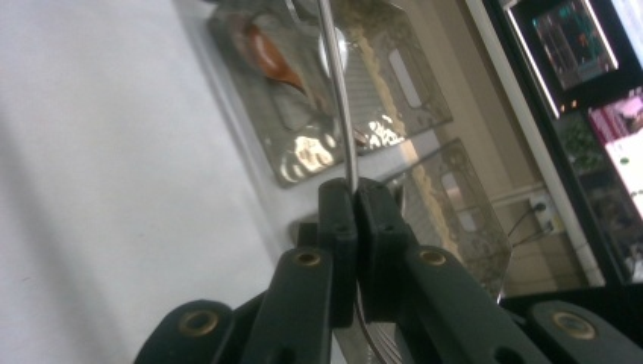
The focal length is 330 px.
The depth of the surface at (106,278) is 156 mm.
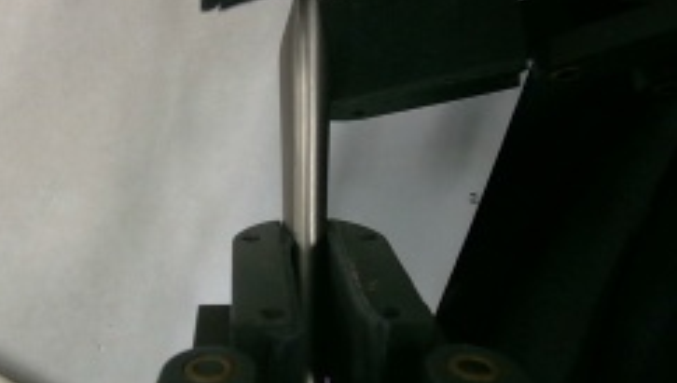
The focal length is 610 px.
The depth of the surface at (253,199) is 154 mm.
